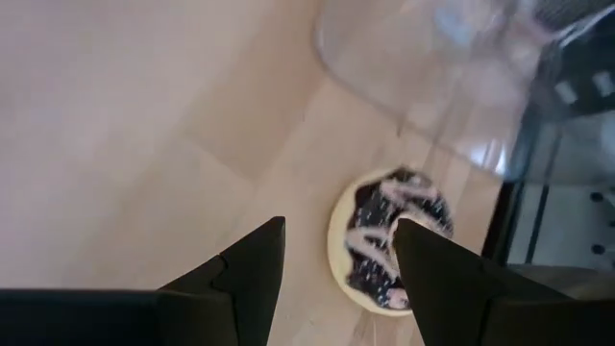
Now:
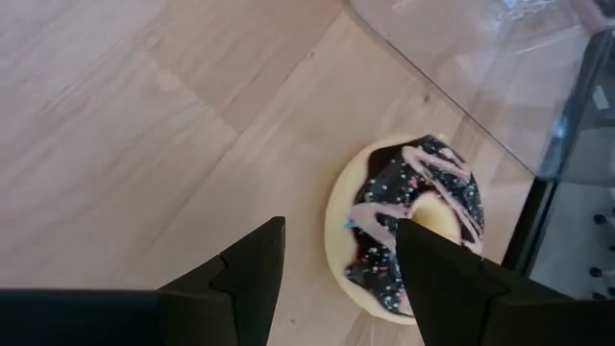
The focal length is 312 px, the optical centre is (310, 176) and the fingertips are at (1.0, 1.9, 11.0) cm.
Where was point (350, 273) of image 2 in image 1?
[350, 281]
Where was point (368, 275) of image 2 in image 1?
[363, 282]
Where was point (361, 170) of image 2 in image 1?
[351, 202]
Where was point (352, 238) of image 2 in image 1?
[349, 255]
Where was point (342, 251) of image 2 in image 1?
[342, 265]
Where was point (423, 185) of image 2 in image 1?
[399, 208]
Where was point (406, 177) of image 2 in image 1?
[386, 204]
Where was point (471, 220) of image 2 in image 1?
[442, 228]
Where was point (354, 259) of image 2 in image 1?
[351, 270]
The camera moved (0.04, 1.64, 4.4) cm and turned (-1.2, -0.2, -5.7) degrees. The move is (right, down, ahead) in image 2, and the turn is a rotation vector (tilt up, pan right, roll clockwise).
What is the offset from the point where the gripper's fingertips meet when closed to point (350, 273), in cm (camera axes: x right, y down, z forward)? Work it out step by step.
Match in image 1: (350, 281)
Lens distortion: small
Without the rotation = (350, 281) rotated by (1.2, 0.2, 5.7) degrees = (341, 277)
Disparity in x = 341 - 350 = -9 px, too small to triangulate
Depth ~ 13.1 cm
Right of the camera = (x - centre x) * depth / focal length = (350 - 310) * 13.1 / 312 = 1.7 cm
Down from the camera = (y - centre y) * depth / focal length = (273 - 176) * 13.1 / 312 = 4.1 cm
From the fingertips = (right, down, depth) - fingertips = (1.7, 4.1, 13.1) - (1.0, 1.9, 11.0) = (0.7, 2.2, 2.1) cm
Between the fingers? no
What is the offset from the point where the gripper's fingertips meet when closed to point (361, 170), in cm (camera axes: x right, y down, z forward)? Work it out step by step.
Match in image 1: (351, 202)
Lens distortion: small
Without the rotation = (351, 202) rotated by (1.2, 0.2, 5.7) degrees = (350, 199)
Disparity in y = 199 - 170 = 29 px
Pixels from centre = 199 - 176 = 23 px
Depth = (focal length * move down - pixels from centre * move ahead) / disparity = (312 * 1.64 - 23 * 4.4) / 29 = (511.68 - 101.2) / 29 = 410.48 / 29 = 14.2 cm
Right of the camera = (x - centre x) * depth / focal length = (361 - 310) * 14.2 / 312 = 2.3 cm
Down from the camera = (y - centre y) * depth / focal length = (170 - 176) * 14.2 / 312 = -0.3 cm
From the fingertips = (right, down, depth) - fingertips = (2.3, -0.3, 14.2) - (1.0, 1.9, 11.0) = (1.3, -2.2, 3.2) cm
Between the fingers? no
